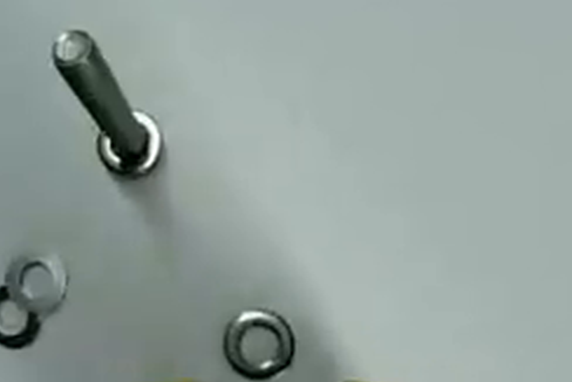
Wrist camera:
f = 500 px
If this photo is mirrored horizontally, which side of the silver washer at (259, 343) will the slim threaded stud at (97, 97) be on, right or left?
Right.
Tearing strips off a print of this image starting at its bottom, which of the silver washer at (259, 343) or the slim threaded stud at (97, 97) is torn away first?
The silver washer.
If the gripper ignored the item closer to the image's top edge, which of the silver washer at (259, 343) or the slim threaded stud at (97, 97) would it pick?
The silver washer.
If a plate must go to the right of both the slim threaded stud at (97, 97) and the silver washer at (259, 343) in the image, which one must it go beside, the slim threaded stud at (97, 97) or the silver washer at (259, 343)?
The silver washer.
